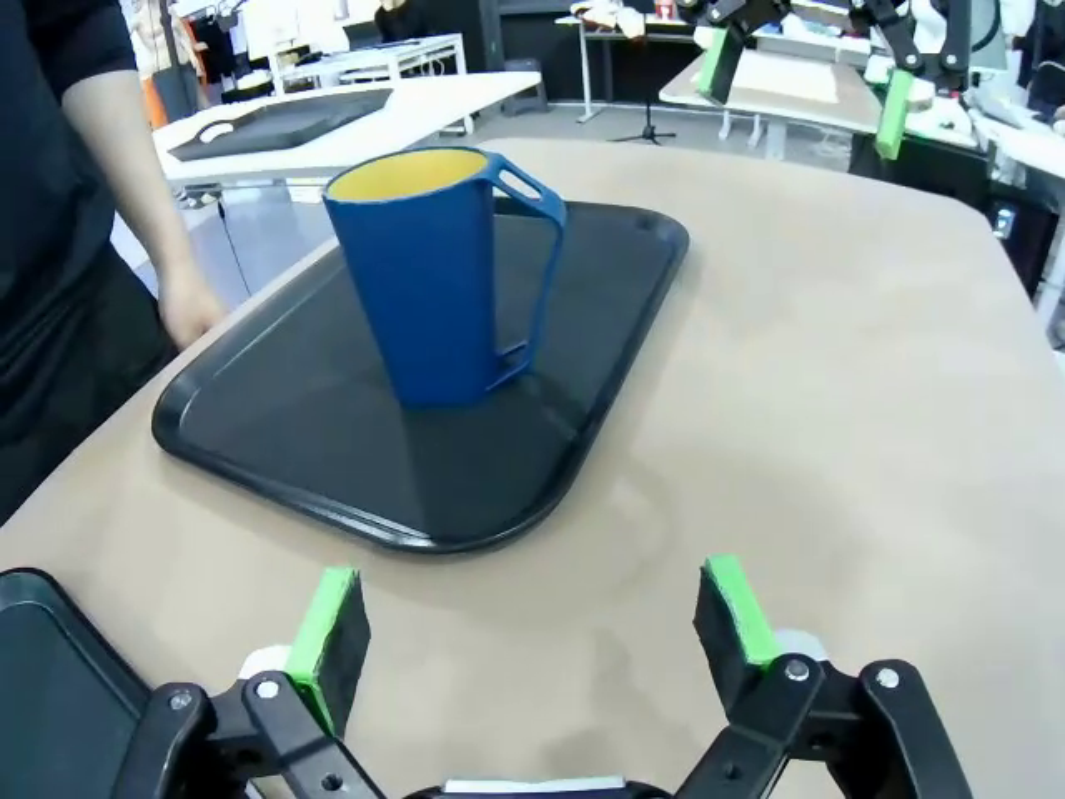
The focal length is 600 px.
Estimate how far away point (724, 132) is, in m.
3.740
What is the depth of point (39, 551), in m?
0.253
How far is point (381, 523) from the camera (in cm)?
25.3
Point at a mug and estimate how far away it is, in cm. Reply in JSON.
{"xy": [441, 275], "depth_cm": 25.8}
